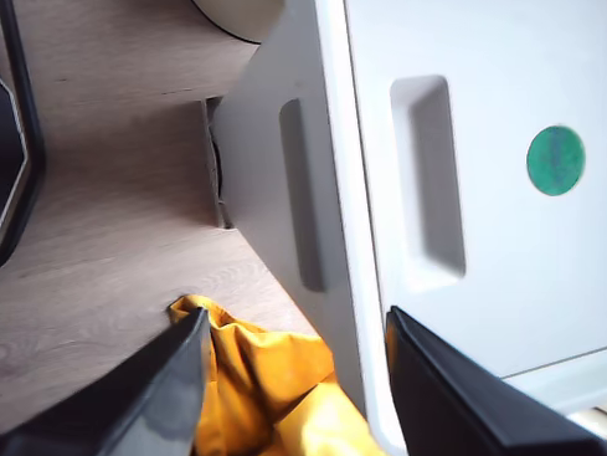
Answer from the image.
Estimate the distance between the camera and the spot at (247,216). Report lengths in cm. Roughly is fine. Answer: 62 centimetres
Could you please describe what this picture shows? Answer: A gripper with two dark fingers is above a white box-like object with recessed handles, with a crumpled yellow-orange cloth and a wood-look surface also in view.
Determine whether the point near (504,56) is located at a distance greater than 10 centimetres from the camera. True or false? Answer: True
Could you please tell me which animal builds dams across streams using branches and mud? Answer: Beavers build dams from branches and mud.
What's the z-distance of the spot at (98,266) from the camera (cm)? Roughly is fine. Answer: 88 centimetres
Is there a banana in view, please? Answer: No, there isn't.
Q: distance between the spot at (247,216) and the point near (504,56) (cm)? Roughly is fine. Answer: 38 centimetres
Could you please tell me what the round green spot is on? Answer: The round green spot is on the white object.
